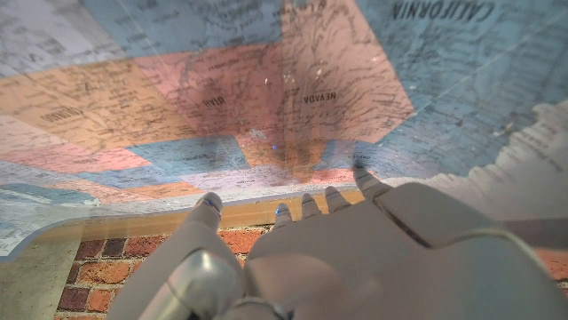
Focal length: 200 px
Quick one: depth of the point at (129, 270)?
(A) 12 in
(B) 24 in
(C) 3 in
(D) 6 in
Answer: (B) 24 in
Distance between the point at (59, 300) and the point at (129, 270) please
(A) 11 in
(B) 15 in
Answer: (A) 11 in
Is the camera more than 50 in away from the point at (135, 257)?
(A) No
(B) Yes
Answer: (A) No
Please report the distance between the lens and the point at (122, 244).
(A) 51 in
(B) 13 in
(C) 103 in
(D) 26 in
Answer: (D) 26 in
Camera distance of the point at (59, 300)?
(A) 25 in
(B) 36 in
Answer: (A) 25 in
Say how far the point at (122, 244) is from the point at (82, 300).
(A) 7 in
(B) 13 in
(C) 4 in
Answer: (A) 7 in
How far away does the point at (65, 302) sit from the point where this was shot?
(A) 18 in
(B) 25 in
(C) 12 in
Answer: (B) 25 in
depth of the point at (127, 255)
(A) 25 in
(B) 15 in
Answer: (A) 25 in
